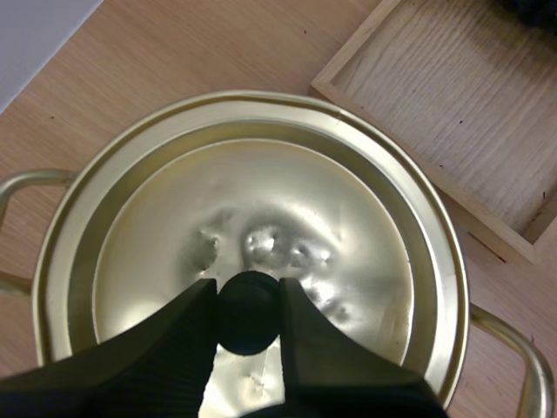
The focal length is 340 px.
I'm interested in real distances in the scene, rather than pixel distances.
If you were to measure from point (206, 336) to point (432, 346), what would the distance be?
0.089 m

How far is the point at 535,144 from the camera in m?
0.204

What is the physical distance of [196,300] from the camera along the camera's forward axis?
0.340 feet

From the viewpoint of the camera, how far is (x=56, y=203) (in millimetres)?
211

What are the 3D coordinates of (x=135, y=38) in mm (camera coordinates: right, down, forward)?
(-97, -110, 218)

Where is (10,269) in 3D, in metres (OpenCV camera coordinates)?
(-0.169, 0.038, 0.207)

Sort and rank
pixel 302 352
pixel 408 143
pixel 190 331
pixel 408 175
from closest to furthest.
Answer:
pixel 302 352 < pixel 190 331 < pixel 408 175 < pixel 408 143

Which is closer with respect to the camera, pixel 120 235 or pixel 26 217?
pixel 120 235

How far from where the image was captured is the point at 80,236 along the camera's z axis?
0.133 meters

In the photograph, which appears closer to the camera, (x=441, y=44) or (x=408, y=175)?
(x=408, y=175)

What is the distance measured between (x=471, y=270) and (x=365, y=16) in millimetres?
176

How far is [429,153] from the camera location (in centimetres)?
20.4

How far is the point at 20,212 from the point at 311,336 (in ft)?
0.717

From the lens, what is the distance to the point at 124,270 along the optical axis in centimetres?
14.2

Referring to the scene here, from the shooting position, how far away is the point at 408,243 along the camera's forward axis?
14.0cm

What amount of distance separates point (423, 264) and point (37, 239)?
0.222 metres

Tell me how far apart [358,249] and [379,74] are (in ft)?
0.398

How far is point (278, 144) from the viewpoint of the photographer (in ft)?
0.469

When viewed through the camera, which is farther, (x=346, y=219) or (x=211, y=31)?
(x=211, y=31)

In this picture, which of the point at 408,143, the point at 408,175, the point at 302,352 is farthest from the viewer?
the point at 408,143

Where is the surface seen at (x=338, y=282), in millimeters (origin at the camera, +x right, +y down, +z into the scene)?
(23, 32, 144)

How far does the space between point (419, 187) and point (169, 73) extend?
0.170 meters

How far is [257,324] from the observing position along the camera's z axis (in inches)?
4.58
